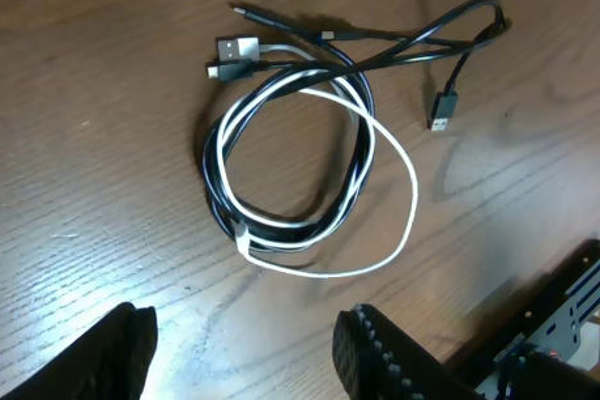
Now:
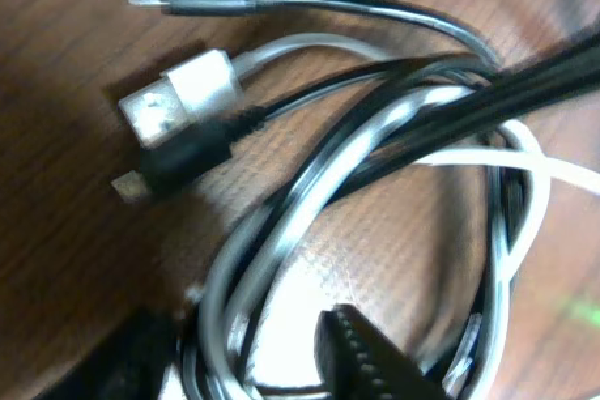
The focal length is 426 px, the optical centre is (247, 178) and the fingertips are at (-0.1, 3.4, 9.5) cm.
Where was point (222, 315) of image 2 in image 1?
[231, 124]
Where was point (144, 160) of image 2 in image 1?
[219, 64]
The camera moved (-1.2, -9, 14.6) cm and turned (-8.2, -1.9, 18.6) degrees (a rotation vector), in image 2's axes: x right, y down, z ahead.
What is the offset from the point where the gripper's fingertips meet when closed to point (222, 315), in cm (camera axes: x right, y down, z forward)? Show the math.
Match in image 1: (231, 124)
Lens distortion: small
With the camera's turn undone = (231, 124) rotated by (8.2, 1.9, -18.6) degrees = (218, 68)
Shift in y = 68 − 315 = -247 px
Pixels from centre = 68 − 178 = -110 px
Depth = (focal length × move down − pixels from centre × move ahead) ÷ shift = (426 × (-9) − (-110) × 14.6) ÷ (-247) = (-3834 − (-1606)) ÷ (-247) = -2228 ÷ (-247) = 9.0 cm
Right of the camera = (x − centre x) × depth ÷ focal length = (222 − 247) × 9.0 ÷ 426 = -0.5 cm
Down from the camera = (y − centre y) × depth ÷ focal length = (315 − 178) × 9.0 ÷ 426 = 2.9 cm
Offset = (right, down, depth) − fingertips = (-0.5, 2.9, 9.0) − (-0.1, 3.4, 9.5) = (-0.4, -0.5, -0.5) cm
Between the fingers? yes
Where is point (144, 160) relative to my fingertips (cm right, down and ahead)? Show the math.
Match in image 1: (219, 64)
Lens distortion: small
With the camera's turn undone = (219, 64) rotated by (8.2, 1.9, -18.6) degrees = (185, 11)
Shift in y = 11 − 160 = -149 px
Pixels from centre = 11 − 178 = -167 px
Depth = (focal length × move down − pixels from centre × move ahead) ÷ shift = (426 × (-9) − (-167) × 14.6) ÷ (-149) = (-3834 − (-2438.2)) ÷ (-149) = -1395.8 ÷ (-149) = 9.4 cm
Right of the camera = (x − centre x) × depth ÷ focal length = (144 − 247) × 9.4 ÷ 426 = -2.3 cm
Down from the camera = (y − centre y) × depth ÷ focal length = (160 − 178) × 9.4 ÷ 426 = -0.4 cm
Offset = (right, down, depth) − fingertips = (-2.3, -0.4, 9.4) − (-0.1, 3.4, 9.5) = (-2.2, -3.8, -0.1) cm
Between the fingers? no
